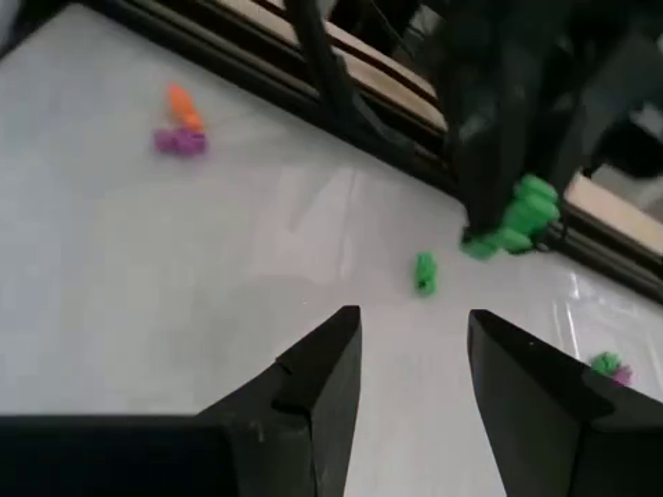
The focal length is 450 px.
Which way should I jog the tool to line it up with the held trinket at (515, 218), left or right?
right

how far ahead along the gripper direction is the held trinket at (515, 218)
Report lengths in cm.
~3.9cm

